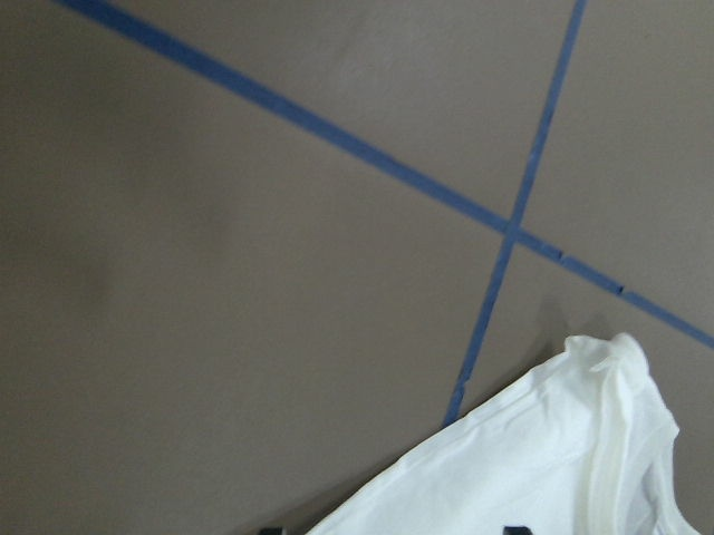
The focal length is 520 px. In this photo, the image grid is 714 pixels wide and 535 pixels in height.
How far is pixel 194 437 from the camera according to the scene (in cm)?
25.0

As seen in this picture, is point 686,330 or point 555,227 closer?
point 555,227

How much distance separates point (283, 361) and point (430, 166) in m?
0.14

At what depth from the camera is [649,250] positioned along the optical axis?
43.8 centimetres

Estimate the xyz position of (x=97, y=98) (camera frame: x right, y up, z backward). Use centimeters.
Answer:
(-11.0, 7.3, -22.0)

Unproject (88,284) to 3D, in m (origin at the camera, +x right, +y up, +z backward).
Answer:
(-0.115, -0.006, -0.223)

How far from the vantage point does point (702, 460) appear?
1.653ft

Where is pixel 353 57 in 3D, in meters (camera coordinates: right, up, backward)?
(-0.002, 0.117, -0.283)

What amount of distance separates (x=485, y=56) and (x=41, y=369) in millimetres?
302

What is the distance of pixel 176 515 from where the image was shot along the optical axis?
248mm

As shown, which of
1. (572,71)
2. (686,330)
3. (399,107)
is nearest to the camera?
(399,107)

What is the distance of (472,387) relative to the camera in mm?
341

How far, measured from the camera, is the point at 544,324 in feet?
1.23

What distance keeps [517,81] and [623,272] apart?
0.18 metres

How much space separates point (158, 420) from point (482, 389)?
20.4cm

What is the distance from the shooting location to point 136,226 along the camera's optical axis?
231mm

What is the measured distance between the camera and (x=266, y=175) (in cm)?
26.1

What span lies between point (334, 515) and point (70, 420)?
0.15 metres

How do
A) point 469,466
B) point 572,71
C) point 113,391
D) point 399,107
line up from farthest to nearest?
1. point 572,71
2. point 469,466
3. point 399,107
4. point 113,391

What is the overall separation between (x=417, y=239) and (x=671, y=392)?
315mm

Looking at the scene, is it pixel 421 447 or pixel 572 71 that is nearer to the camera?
pixel 421 447

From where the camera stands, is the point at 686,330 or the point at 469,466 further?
the point at 686,330

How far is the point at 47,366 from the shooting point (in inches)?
8.53
